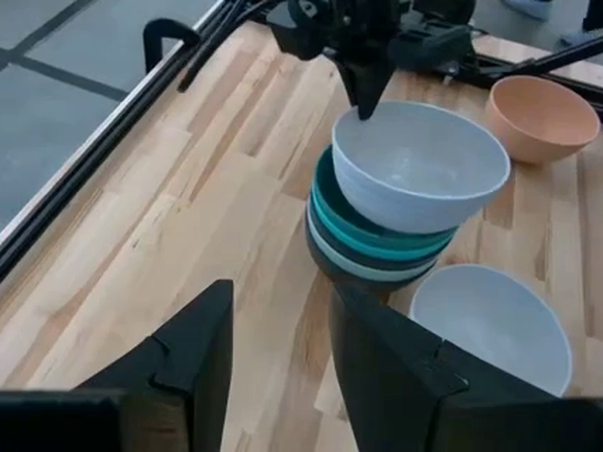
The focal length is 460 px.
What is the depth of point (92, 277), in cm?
52.1
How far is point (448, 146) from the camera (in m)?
0.43
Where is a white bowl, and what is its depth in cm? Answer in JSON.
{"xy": [421, 161], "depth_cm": 44.7}
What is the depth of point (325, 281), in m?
0.54
